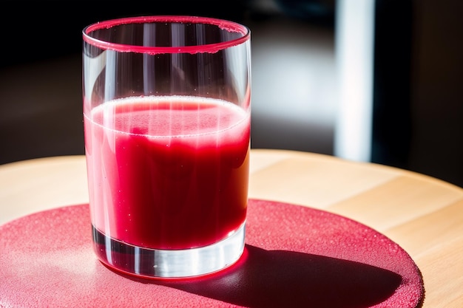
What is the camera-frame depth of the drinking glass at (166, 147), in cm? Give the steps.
Edges: (166, 16), (166, 279)
Physical size across the view ≈ 11.6 cm
Size in pixels = 279 − 16 = 263 px
Focal length ≈ 1200 px
Distance from the camera = focal length × physical size ÷ size in pixels = 1200 × 11.6 ÷ 263 = 52.9 cm
